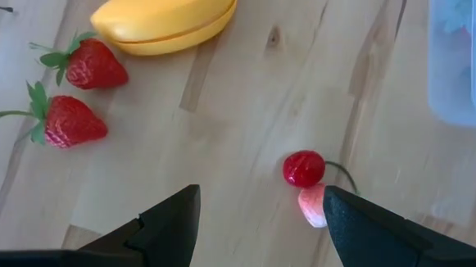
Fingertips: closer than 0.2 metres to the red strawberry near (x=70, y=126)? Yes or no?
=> yes
